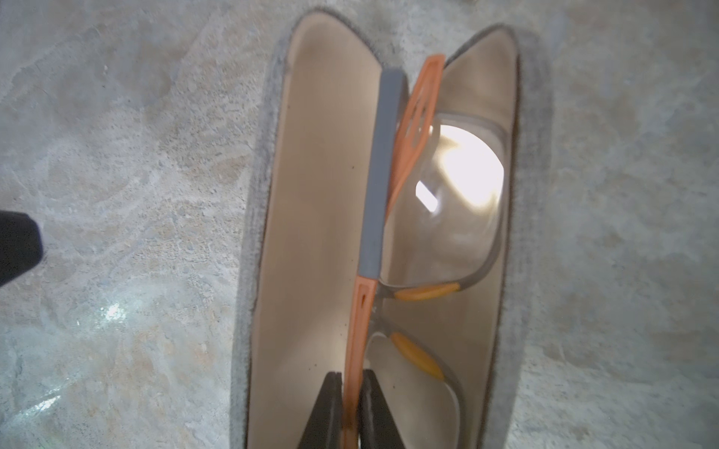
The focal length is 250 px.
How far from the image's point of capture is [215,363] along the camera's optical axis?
0.149m

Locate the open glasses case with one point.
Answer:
[311,233]

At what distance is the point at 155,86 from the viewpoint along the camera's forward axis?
149 millimetres

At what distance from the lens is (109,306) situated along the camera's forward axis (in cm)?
16.2

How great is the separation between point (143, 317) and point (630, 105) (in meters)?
0.272

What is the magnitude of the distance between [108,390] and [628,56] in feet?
1.070

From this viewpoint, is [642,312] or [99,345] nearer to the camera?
[642,312]

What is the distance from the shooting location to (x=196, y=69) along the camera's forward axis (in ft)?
0.472

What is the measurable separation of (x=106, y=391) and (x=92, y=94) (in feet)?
0.587

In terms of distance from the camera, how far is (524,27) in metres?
0.112

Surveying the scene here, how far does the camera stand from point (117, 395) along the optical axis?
16.3 centimetres

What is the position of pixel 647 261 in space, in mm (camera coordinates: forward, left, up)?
(107, -128, -10)

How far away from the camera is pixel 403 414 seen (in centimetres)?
8.9

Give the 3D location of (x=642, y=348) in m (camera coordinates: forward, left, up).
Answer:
(0.109, -0.127, -0.045)

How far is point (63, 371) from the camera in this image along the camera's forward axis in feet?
0.560

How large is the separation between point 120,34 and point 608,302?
0.292 m

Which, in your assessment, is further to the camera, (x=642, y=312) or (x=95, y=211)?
(x=95, y=211)
